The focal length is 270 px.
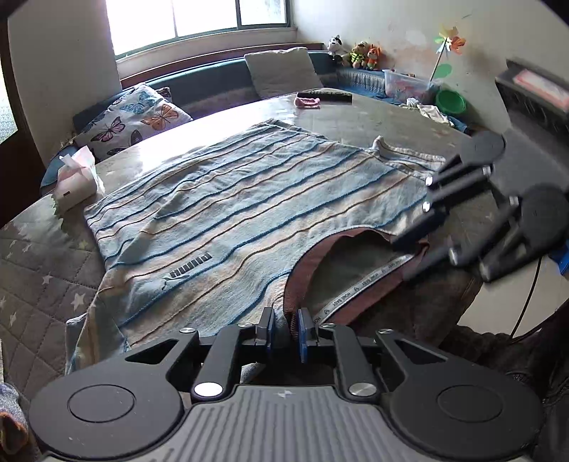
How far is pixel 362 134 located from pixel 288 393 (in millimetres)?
519

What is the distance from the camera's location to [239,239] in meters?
0.28

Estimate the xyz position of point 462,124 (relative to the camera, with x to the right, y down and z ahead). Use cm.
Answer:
(118.7, -84.8, 134.6)

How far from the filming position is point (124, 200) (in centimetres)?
35.9

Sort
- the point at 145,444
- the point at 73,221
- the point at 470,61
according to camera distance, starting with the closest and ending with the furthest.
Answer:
1. the point at 145,444
2. the point at 73,221
3. the point at 470,61

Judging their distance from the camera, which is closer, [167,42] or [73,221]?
[73,221]

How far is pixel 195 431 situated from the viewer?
4.4cm

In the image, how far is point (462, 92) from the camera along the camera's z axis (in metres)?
1.37

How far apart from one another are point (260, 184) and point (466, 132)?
1.72 m

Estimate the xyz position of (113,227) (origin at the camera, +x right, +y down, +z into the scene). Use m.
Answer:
(-0.236, -0.031, 0.306)

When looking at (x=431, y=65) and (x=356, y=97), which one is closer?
(x=356, y=97)

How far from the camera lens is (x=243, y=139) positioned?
0.47m

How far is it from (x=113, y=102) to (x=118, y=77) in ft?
0.86

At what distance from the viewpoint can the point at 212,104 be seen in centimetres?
172.8

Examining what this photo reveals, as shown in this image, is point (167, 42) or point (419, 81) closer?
point (419, 81)

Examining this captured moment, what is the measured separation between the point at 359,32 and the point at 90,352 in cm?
284.1

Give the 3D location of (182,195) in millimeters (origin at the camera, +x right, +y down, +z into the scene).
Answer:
(-147, -78, 352)

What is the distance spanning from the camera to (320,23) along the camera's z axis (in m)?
2.05

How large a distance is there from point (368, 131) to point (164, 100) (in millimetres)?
1476

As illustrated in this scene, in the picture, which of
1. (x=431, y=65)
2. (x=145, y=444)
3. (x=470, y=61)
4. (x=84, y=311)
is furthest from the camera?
(x=431, y=65)

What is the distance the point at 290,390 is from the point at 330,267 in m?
0.16

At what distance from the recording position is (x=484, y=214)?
297 mm

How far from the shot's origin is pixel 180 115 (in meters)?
1.39
